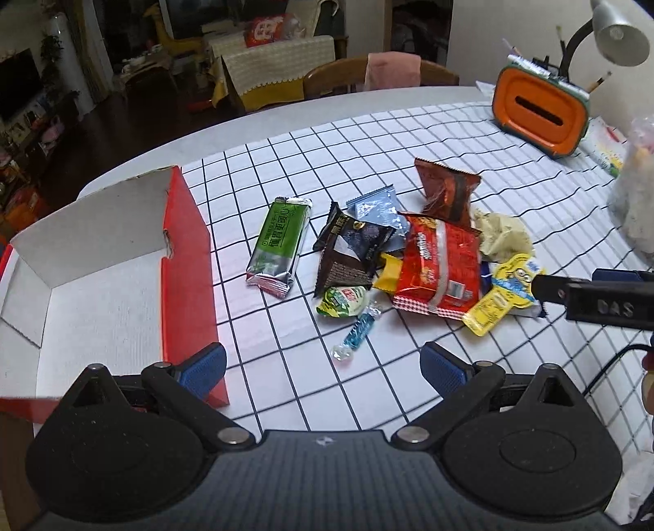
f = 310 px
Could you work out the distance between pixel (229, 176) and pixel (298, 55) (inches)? 64.8
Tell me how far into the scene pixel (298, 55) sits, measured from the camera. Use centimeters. 154.1
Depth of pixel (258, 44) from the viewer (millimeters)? 1850
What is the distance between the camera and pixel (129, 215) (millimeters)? 287
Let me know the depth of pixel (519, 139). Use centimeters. 46.3
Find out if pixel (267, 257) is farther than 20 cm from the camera yep
